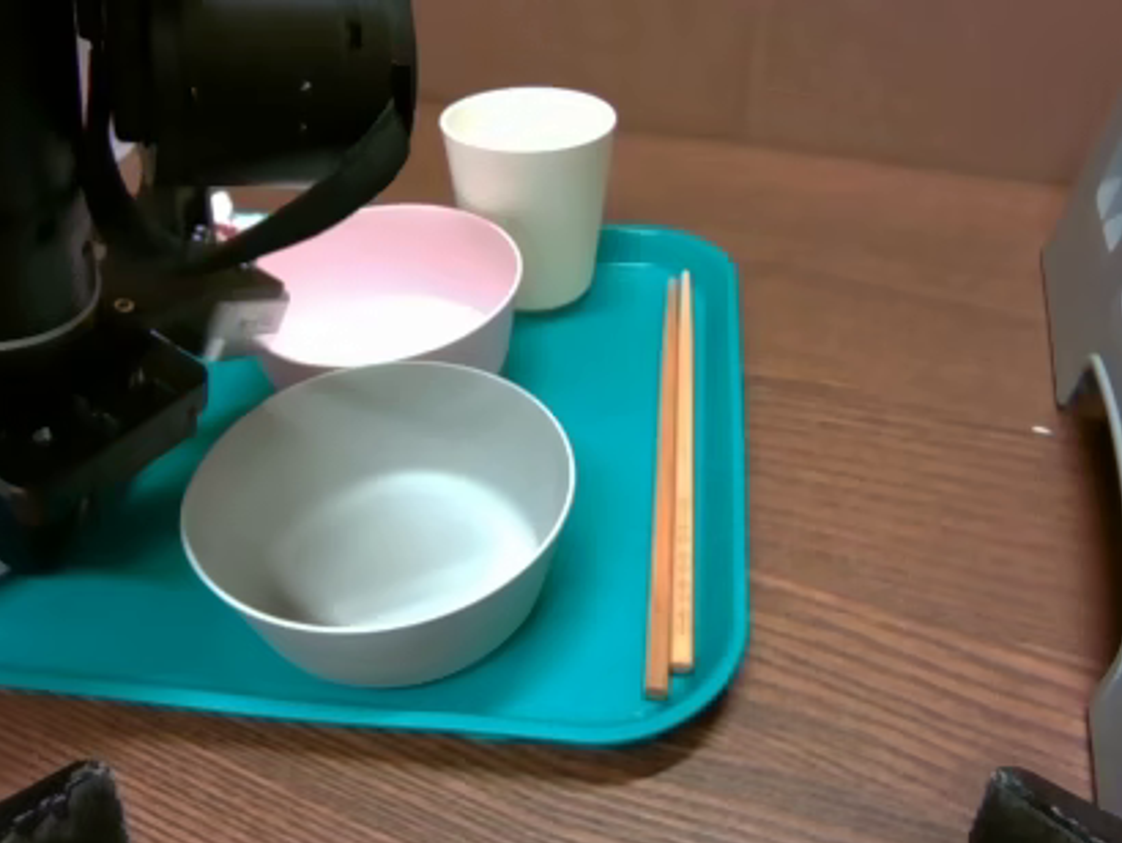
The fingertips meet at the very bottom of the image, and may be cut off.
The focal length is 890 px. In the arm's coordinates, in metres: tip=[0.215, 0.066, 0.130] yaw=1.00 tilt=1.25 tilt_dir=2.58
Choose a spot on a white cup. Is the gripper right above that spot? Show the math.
White cup: at (529, 187)
Spot straight below the gripper: below the picture
Error right in the picture ≈ -0.011 m
Error up in the picture ≈ 0.319 m
Picture right, in the arm's axes = (cos(yaw), sin(yaw)) = (cos(1.00), sin(1.00)) = (0.540, 0.841)
Picture up, in the arm's axes = (-sin(yaw), cos(yaw)) = (-0.841, 0.540)
Move = error right * picture right + error up * picture up = -0.011 * (0.540, 0.841) + 0.319 * (-0.841, 0.540) = (-0.274, 0.163) m
New position = tip + move = (0.215, 0.066) + (-0.274, 0.163) = (-0.059, 0.229) m
Distance to move = sqrt((-0.274)^2 + 0.163^2) = 0.319 m
Lined up (within 0.02 m)? 0.319 >= 0.02, so no
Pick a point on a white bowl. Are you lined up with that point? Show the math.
White bowl: at (384, 521)
Spot straight below the gripper: below the picture
Error right in the picture ≈ -0.061 m
Error up in the picture ≈ 0.181 m
Picture right, in the arm's axes = (cos(yaw), sin(yaw)) = (cos(1.00), sin(1.00)) = (0.540, 0.841)
Picture up, in the arm's axes = (-sin(yaw), cos(yaw)) = (-0.841, 0.540)
Move = error right * picture right + error up * picture up = -0.061 * (0.540, 0.841) + 0.181 * (-0.841, 0.540) = (-0.185, 0.046) m
New position = tip + move = (0.215, 0.066) + (-0.185, 0.046) = (0.030, 0.112) m
Distance to move = sqrt((-0.185)^2 + 0.046^2) = 0.191 m
Lined up (within 0.02 m)? 0.191 >= 0.02, so no
